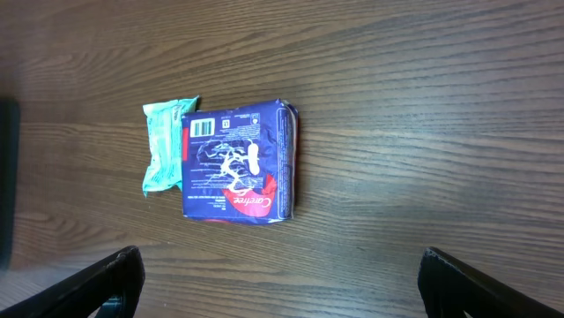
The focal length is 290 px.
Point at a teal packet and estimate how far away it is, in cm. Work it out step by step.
Pixel: (163, 176)
Edges: (169, 187), (170, 101)
Span in pixels = √((170 - 169)² + (187 - 101)²) = 86 px
True span ≈ 11.6 cm
Distance = focal length × true span / span in pixels = 290 × 11.6 / 86 = 39.1 cm
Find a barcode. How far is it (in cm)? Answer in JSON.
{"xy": [203, 126], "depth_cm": 31.1}
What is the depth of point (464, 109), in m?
0.268
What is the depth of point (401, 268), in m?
0.279
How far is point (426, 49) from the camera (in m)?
0.285
